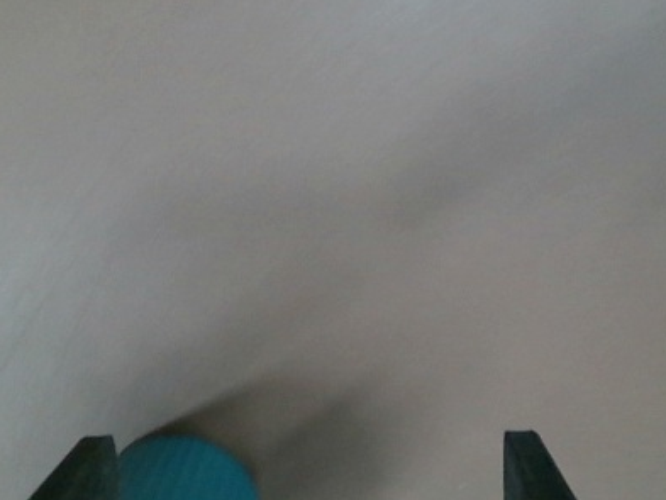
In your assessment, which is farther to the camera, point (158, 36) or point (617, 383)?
point (617, 383)

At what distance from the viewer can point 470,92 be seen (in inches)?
10.18

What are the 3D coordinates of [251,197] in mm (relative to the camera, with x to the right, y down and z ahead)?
(-33, -22, 271)

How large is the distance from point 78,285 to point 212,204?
0.067 meters

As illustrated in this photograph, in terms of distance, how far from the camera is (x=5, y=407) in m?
0.295

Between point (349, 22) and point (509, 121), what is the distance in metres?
0.075

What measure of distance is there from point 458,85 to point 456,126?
0.016 metres

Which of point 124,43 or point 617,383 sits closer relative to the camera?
point 124,43

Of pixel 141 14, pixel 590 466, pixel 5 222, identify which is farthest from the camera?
pixel 590 466

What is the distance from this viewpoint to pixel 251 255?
0.907 feet

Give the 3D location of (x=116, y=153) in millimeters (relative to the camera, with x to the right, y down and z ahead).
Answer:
(-88, -40, 267)

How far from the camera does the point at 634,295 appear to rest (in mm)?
278

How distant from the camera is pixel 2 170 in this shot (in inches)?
10.60

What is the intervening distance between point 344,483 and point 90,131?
0.187 metres

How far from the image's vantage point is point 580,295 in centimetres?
27.8

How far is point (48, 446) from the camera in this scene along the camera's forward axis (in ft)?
0.980

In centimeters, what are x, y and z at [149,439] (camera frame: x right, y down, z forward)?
(-8.0, 8.2, 29.4)

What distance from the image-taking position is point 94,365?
0.950ft

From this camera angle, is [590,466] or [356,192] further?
[590,466]

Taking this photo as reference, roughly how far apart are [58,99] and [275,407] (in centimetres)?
15.7

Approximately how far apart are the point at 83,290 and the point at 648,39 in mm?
254

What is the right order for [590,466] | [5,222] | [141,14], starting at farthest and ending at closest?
[590,466] > [5,222] > [141,14]

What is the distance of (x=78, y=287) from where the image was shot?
0.923 feet
